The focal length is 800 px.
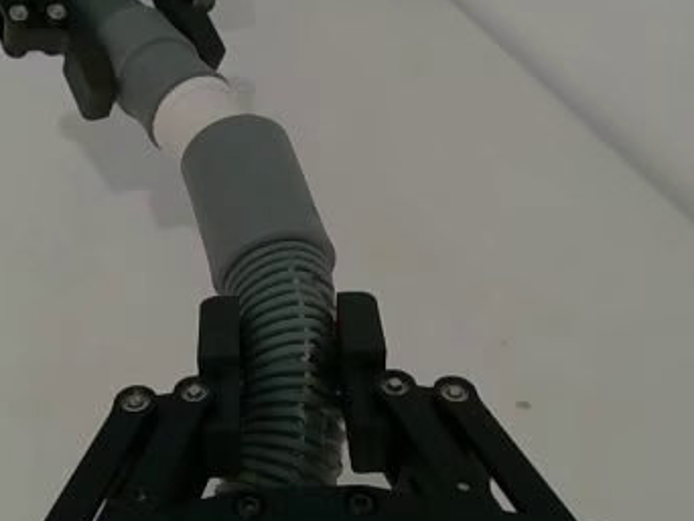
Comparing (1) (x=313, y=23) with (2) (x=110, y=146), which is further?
(1) (x=313, y=23)

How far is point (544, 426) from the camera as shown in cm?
34.9

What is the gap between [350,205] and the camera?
0.423 m

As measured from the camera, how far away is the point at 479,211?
1.436ft

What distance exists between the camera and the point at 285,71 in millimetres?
500

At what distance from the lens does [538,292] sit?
405 millimetres

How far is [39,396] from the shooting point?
0.305 meters

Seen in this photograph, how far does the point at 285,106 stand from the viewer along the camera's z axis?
0.476 meters

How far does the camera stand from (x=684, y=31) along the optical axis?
18.51 inches

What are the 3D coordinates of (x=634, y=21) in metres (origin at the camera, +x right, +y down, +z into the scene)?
(0.172, -0.145, 0.497)

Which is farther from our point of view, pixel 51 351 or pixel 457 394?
pixel 51 351

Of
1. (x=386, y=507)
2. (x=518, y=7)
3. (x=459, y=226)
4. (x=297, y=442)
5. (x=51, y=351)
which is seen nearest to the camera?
(x=386, y=507)

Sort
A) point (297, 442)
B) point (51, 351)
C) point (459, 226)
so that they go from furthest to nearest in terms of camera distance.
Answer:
point (459, 226)
point (51, 351)
point (297, 442)

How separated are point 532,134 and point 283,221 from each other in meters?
0.342

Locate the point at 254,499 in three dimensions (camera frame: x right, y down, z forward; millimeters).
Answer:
(-14, 36, 121)

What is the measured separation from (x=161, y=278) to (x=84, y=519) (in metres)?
0.238

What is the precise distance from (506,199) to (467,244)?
1.79 inches

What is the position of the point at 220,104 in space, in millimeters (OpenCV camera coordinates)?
(-34, -41, 208)

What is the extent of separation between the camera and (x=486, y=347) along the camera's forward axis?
37.4cm

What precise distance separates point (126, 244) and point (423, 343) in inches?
5.68

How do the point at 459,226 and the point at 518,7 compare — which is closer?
the point at 459,226

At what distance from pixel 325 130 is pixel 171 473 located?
34.6cm

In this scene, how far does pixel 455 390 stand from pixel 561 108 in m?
0.401
